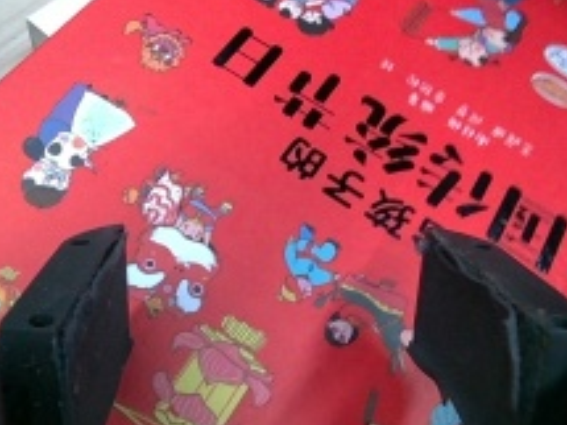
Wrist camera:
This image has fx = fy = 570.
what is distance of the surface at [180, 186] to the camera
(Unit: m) 0.120 m
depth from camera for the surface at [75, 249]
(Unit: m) 0.082 m
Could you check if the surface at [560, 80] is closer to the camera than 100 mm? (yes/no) no
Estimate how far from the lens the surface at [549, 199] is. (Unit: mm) 139 mm
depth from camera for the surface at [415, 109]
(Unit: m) 0.143 m
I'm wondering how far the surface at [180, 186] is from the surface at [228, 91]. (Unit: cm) 2.8 cm
